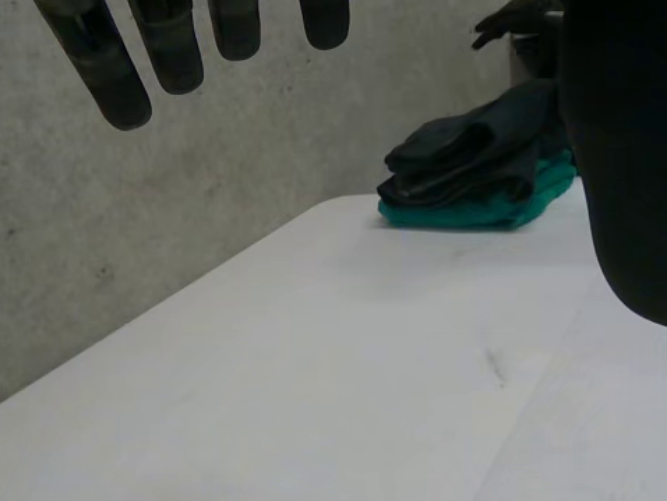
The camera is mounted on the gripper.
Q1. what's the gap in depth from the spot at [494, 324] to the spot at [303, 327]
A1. 9.9 cm

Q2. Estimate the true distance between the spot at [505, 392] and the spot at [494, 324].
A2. 8.9 cm

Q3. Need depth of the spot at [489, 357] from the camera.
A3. 42.2 cm

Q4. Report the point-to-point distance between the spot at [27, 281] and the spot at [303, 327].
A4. 33.9 cm

